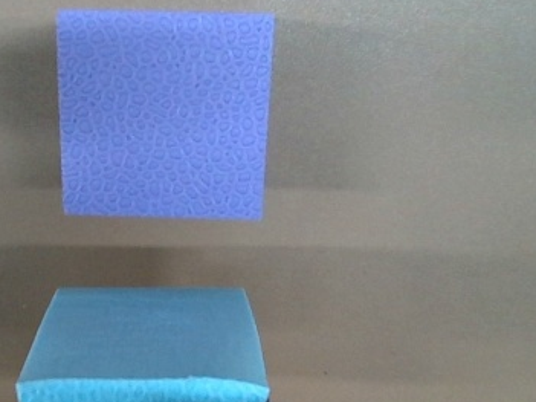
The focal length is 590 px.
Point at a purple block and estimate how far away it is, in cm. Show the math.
Position in the image: (161, 89)
Endpoints: (60, 111), (268, 117)
Size in pixels = √((268 − 60)² + (117 − 111)²) = 208 px
Physical size ≈ 5.7 cm
Depth = focal length × physical size ÷ size in pixels = 590 × 5.7 ÷ 208 = 16.2 cm
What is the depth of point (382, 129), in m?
0.22
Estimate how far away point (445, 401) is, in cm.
25.7
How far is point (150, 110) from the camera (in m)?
0.16
